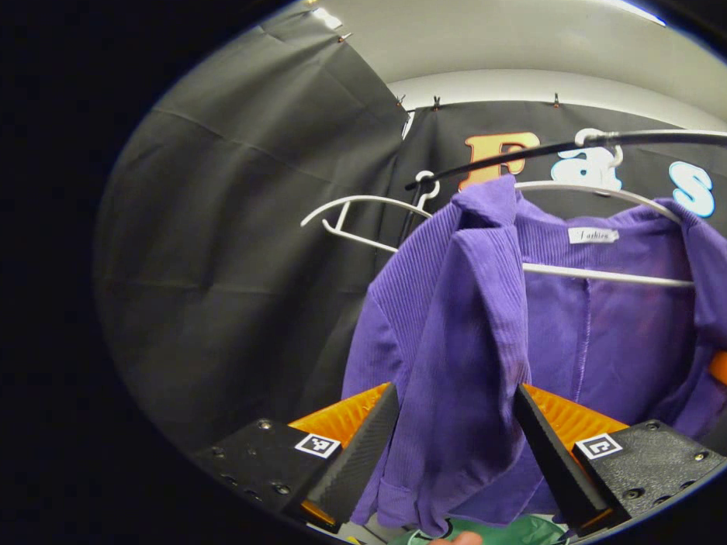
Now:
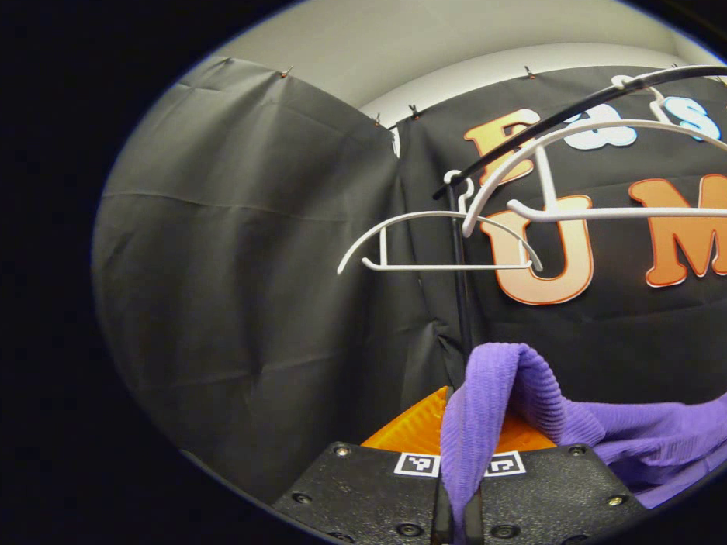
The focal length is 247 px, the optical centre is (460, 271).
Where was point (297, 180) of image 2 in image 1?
[306, 135]
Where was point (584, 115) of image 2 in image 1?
[581, 155]
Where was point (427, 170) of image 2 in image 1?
[421, 159]
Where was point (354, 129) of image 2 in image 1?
[375, 104]
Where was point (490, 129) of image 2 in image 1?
[491, 142]
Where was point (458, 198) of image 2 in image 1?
[421, 195]
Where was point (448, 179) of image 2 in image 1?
[419, 177]
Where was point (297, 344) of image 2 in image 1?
[249, 275]
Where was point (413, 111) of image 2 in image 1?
[436, 102]
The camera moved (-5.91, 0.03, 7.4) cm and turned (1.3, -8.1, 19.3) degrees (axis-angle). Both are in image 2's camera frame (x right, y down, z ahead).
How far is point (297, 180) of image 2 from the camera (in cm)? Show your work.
In image 1: (306, 135)
Lens distortion: too large to triangulate
Depth ≈ 50.1 cm
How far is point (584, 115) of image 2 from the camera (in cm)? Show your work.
In image 1: (581, 155)
Lens distortion: too large to triangulate
Depth ≈ 53.5 cm
